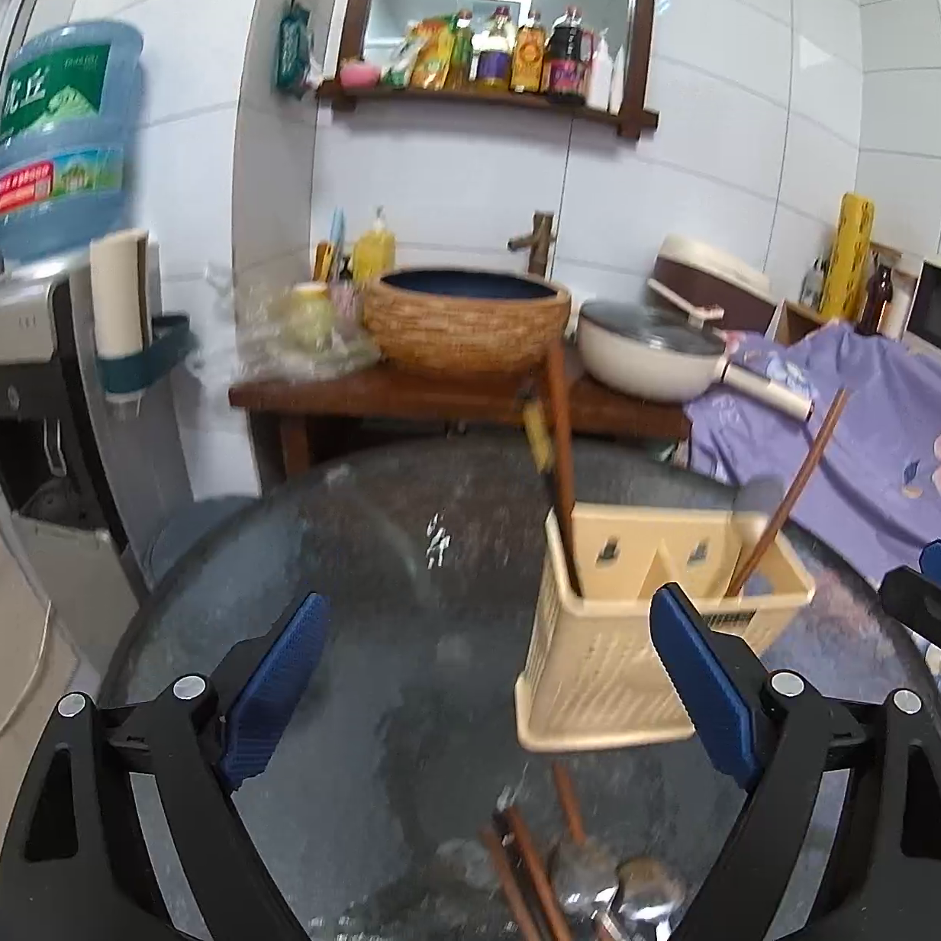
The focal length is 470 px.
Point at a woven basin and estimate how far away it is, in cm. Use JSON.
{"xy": [455, 322], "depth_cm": 69.2}
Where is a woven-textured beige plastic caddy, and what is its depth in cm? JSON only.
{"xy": [595, 684], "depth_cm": 22.7}
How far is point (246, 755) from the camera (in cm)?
6.3
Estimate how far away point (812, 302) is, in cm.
103.1
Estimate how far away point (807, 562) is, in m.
0.46
